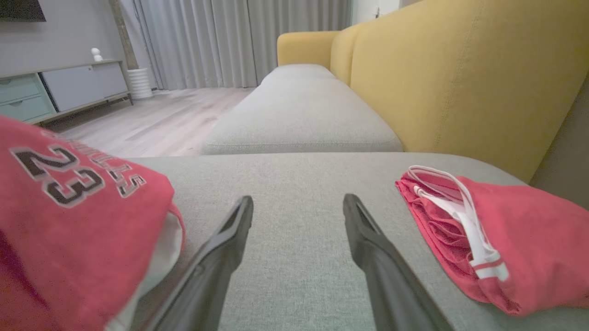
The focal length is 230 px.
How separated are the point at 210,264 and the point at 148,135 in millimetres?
1976

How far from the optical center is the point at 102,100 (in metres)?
2.24

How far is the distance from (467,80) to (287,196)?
46.1 centimetres

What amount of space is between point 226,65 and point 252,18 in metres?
0.75

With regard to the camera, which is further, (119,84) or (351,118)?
(119,84)

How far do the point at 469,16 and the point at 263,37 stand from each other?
3.40 m

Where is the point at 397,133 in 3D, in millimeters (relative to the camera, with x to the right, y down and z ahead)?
(310, -151, 678)

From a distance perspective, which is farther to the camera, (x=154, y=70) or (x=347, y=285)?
(x=154, y=70)

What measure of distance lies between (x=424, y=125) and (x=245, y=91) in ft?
9.80

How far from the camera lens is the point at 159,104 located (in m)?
2.64

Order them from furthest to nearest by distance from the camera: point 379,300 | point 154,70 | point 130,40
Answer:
point 154,70
point 130,40
point 379,300

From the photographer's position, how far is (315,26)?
3.14 m

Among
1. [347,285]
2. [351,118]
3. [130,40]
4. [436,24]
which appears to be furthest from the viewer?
[130,40]

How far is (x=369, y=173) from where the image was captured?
339 mm

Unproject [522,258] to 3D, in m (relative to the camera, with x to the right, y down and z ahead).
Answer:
(0.173, 0.057, 0.164)

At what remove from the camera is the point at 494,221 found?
0.20 meters

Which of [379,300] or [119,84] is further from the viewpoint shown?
[119,84]

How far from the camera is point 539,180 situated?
544 millimetres

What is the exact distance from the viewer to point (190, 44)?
3274 millimetres

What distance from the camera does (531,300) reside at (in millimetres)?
140

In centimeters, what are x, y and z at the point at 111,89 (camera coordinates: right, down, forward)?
(-194.7, -100.7, 234.3)

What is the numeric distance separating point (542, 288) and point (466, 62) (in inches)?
18.32

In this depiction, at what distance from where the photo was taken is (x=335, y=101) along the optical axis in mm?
811
